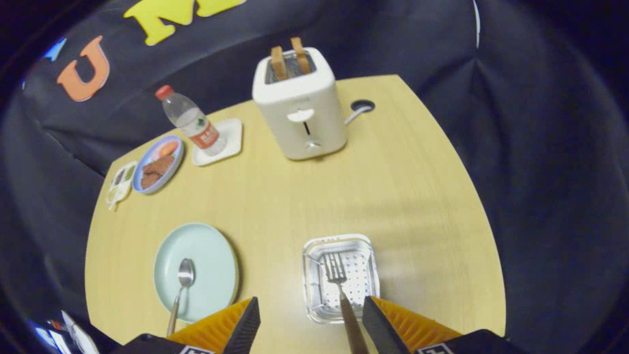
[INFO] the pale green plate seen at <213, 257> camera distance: 33 centimeters.
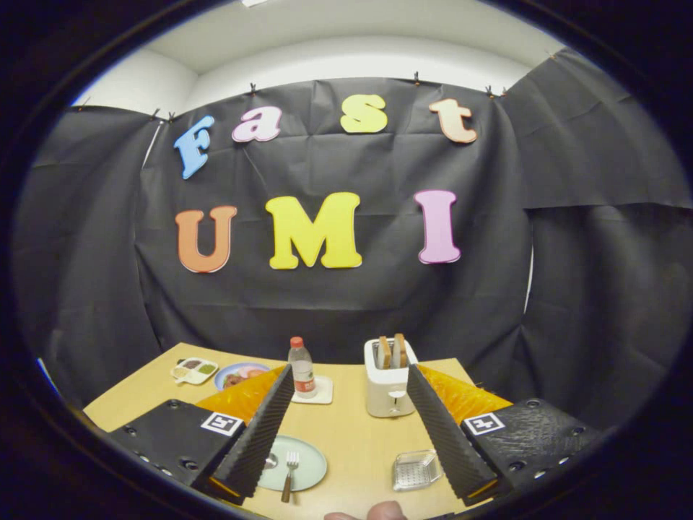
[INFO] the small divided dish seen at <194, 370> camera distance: 58 centimeters.
